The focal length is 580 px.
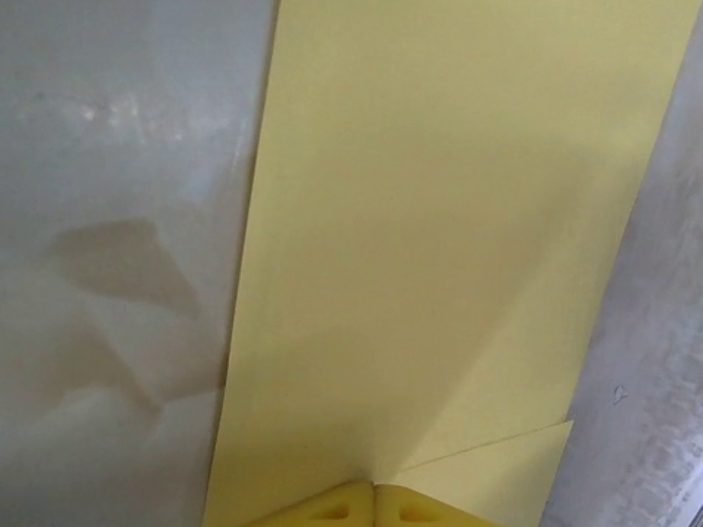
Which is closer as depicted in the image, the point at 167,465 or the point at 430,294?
the point at 167,465

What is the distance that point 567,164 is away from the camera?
11.2 cm

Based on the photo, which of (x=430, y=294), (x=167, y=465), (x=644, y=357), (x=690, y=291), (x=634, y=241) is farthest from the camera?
(x=690, y=291)

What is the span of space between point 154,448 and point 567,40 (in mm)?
89

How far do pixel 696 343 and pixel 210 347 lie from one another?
0.257 meters

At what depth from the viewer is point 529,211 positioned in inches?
4.17

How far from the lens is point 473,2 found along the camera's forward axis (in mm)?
79

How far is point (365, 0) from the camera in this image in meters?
0.066

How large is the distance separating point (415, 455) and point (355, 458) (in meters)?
0.017

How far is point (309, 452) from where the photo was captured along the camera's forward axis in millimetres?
80

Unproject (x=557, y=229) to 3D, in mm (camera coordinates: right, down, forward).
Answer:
(42, -7, 117)

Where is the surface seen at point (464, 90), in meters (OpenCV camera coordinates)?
(0.016, -0.024, 0.083)

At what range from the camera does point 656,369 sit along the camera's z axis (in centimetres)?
21.3

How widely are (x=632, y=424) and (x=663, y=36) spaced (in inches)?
5.62

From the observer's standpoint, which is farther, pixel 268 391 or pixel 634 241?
pixel 634 241

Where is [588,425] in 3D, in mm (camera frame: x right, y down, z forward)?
(72, 49, 170)

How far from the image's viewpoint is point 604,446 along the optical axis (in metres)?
0.191

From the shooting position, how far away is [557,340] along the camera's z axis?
13.3 centimetres

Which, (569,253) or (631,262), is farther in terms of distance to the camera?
(631,262)

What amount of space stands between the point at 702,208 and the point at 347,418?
170mm

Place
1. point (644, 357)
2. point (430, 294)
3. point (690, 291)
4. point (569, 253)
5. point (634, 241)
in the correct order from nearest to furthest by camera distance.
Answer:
point (430, 294)
point (569, 253)
point (634, 241)
point (644, 357)
point (690, 291)

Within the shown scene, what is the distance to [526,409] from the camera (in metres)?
0.131

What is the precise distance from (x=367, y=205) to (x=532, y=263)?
0.051 m
